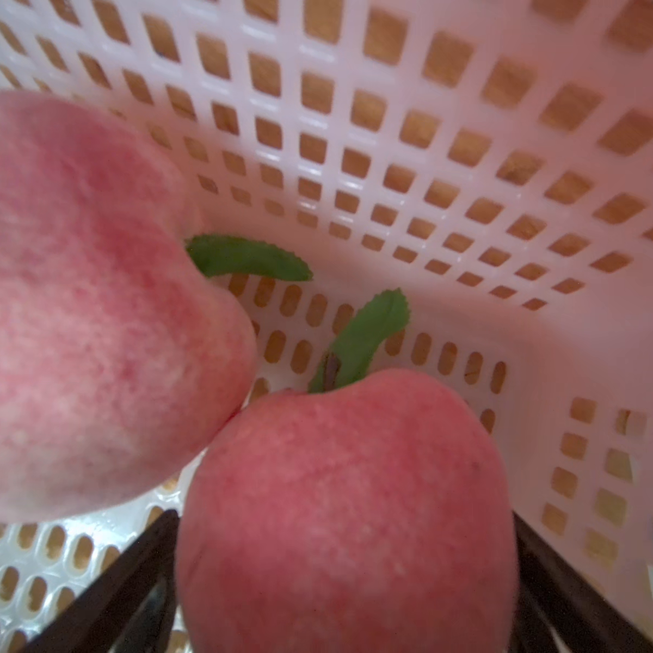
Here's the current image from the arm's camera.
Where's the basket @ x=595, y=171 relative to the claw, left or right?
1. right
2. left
1.
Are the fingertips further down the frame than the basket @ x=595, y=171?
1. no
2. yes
2.
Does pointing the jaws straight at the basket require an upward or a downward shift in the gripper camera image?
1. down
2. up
2.
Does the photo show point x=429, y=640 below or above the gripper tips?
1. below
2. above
1.
